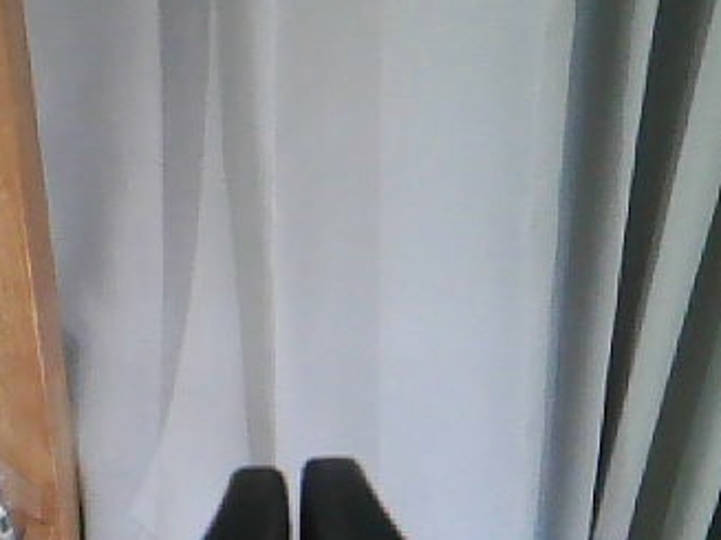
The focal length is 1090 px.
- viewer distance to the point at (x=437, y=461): 96 cm
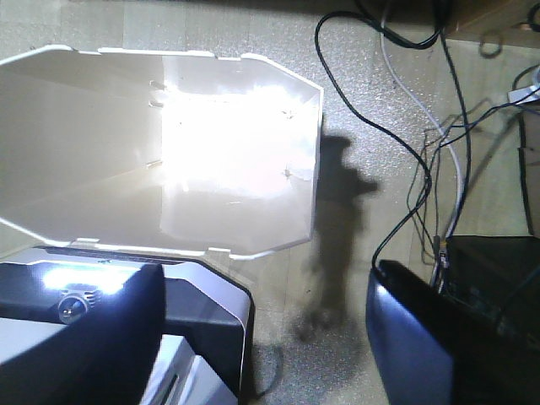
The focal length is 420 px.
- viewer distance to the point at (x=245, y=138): 82 cm
